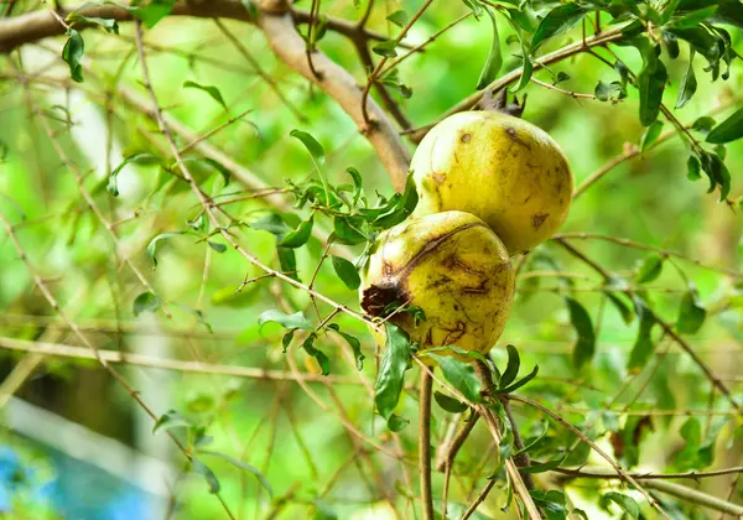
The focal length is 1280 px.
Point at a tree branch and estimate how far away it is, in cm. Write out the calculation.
Location: (339, 93)
Opposite edges: (264, 13), (408, 167)
Apparent span = √((408 − 264)² + (167 − 13)²) = 211 px
Physical span ≈ 12.9 cm
Depth = focal length × physical span / apparent span = 1280 × 12.9 / 211 = 78.3 cm
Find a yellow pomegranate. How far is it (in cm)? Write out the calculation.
Location: (494, 176)
Opposite edges: (420, 144), (569, 207)
Apparent span = √((569 − 420)² + (207 − 144)²) = 162 px
Physical span ≈ 8.5 cm
Depth = focal length × physical span / apparent span = 1280 × 8.5 / 162 = 67.2 cm
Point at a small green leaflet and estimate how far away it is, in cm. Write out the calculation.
Location: (391, 374)
Opposite edges: (388, 426), (396, 326)
Apparent span = √((396 − 388)² + (426 − 326)²) = 100 px
Physical span ≈ 4.5 cm
Depth = focal length × physical span / apparent span = 1280 × 4.5 / 100 = 57.6 cm
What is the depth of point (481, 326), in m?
0.631
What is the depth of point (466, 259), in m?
0.631
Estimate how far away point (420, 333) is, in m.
0.624
